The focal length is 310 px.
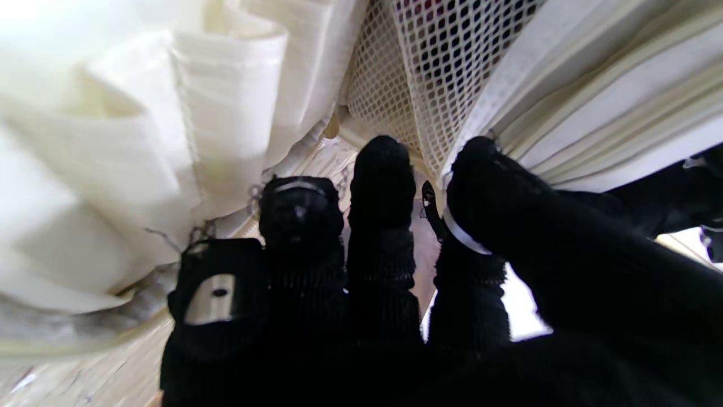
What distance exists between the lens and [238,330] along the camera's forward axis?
0.206 feet

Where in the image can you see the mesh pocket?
[451,62]

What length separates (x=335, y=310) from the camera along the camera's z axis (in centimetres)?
7.7

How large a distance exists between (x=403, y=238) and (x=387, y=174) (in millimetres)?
23

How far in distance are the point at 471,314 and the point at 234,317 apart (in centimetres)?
7.1

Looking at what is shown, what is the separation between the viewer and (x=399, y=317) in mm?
92

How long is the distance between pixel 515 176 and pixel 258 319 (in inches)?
2.73

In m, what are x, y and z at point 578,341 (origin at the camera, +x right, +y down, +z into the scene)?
(0.034, 0.022, 0.048)

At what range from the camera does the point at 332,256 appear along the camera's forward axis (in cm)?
8.2

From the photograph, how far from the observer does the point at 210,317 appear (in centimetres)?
6.3

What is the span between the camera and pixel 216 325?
6.2 centimetres

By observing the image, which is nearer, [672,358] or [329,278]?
[672,358]

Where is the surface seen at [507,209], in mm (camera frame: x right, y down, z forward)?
(35, 2, 75)

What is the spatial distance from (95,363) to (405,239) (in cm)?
18.9

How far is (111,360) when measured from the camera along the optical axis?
0.592ft

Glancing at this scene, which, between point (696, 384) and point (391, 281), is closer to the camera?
point (696, 384)

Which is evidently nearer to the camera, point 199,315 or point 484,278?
point 199,315

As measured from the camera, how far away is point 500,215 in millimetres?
76
